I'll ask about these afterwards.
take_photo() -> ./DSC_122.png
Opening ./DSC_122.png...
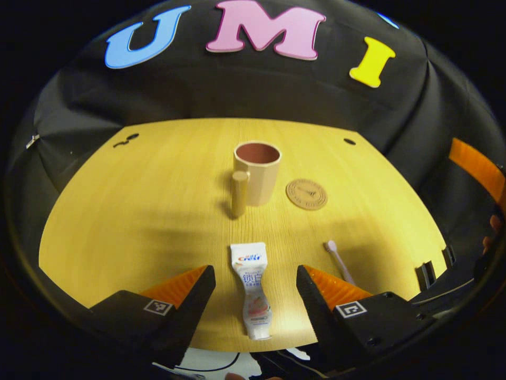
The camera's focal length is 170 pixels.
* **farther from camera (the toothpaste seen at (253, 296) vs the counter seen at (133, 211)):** counter
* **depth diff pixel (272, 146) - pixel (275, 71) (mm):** -149
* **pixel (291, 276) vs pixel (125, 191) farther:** pixel (125, 191)
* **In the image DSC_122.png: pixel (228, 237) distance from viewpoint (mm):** 260
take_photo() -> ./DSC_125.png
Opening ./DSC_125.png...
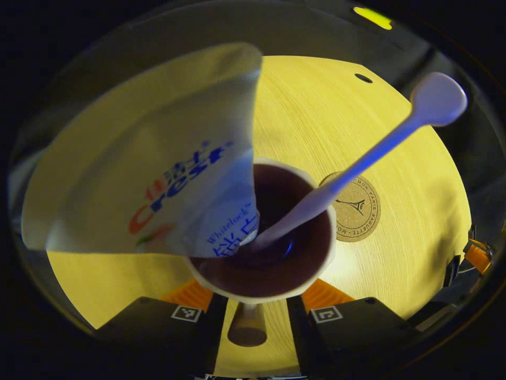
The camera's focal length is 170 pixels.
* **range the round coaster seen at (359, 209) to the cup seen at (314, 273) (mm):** 153
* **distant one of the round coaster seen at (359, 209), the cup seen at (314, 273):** round coaster
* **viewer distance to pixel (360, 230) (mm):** 177
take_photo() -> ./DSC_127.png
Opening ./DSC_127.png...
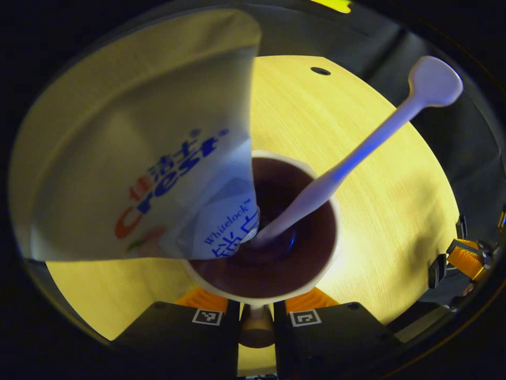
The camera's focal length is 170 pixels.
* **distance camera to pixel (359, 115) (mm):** 266
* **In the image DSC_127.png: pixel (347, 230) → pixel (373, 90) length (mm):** 458
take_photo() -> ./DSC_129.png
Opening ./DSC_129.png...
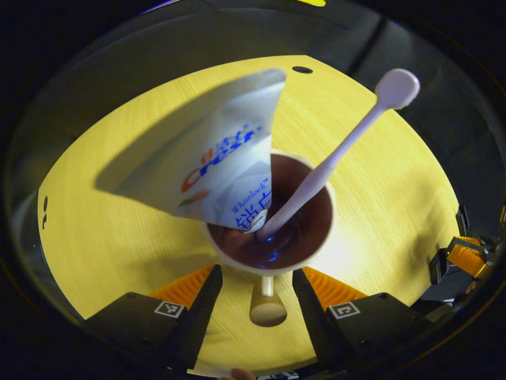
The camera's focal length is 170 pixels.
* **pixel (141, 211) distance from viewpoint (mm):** 206
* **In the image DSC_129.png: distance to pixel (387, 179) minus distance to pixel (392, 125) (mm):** -46
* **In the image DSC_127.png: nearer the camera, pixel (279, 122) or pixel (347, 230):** pixel (347, 230)
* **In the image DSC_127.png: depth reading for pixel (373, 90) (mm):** 310
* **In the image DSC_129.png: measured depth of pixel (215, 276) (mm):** 119
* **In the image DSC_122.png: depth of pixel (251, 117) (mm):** 610
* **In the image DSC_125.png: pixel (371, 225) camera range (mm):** 179
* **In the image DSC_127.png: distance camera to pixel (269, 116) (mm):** 251
